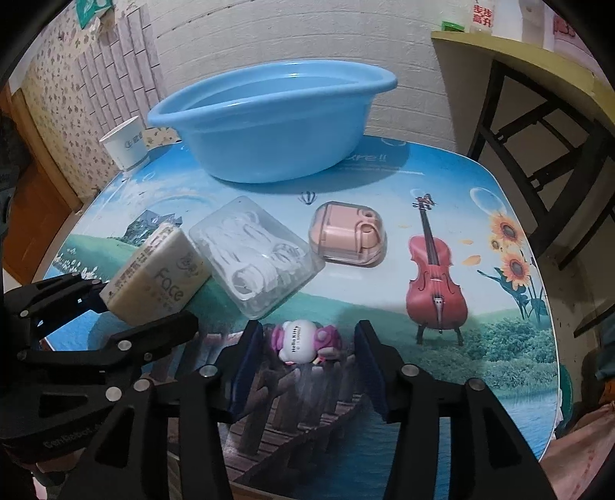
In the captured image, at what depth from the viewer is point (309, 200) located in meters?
0.198

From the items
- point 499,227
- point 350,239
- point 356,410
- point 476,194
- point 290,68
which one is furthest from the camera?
point 290,68

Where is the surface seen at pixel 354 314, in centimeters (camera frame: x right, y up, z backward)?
(2.7, -3.0, -13.6)

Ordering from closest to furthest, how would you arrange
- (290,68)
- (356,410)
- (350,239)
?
(356,410) < (350,239) < (290,68)

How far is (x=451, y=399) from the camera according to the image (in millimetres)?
61

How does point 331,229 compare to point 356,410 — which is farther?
point 331,229

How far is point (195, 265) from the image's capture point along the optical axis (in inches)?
5.32

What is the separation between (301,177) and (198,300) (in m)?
0.148

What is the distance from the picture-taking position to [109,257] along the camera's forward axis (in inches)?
7.09

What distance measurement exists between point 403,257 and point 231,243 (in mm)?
117

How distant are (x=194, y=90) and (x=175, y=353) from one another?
301mm

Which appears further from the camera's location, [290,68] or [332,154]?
[290,68]

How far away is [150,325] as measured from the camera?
9.4 cm

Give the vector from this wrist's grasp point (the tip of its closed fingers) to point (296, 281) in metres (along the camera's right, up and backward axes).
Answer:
(-0.008, 0.026, -0.009)

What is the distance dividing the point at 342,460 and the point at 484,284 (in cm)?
15.1

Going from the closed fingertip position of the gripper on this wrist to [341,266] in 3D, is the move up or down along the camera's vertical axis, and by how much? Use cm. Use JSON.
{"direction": "up", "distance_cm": 3.5}

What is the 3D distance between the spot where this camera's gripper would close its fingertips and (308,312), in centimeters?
1.2

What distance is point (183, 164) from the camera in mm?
271

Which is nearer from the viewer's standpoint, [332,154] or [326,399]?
[326,399]

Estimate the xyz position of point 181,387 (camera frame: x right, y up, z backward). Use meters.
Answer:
(-0.045, -0.044, -0.067)

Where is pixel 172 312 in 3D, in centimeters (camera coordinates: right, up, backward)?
(-8.5, -3.1, -12.8)

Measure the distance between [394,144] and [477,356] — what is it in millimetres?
260

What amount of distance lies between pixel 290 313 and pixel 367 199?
0.121 metres

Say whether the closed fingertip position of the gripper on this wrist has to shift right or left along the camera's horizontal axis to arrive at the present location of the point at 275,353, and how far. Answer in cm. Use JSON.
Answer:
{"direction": "left", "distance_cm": 1.9}

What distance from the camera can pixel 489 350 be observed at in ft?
0.365

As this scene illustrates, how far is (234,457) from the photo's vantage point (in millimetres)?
89

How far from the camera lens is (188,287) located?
5.28 inches
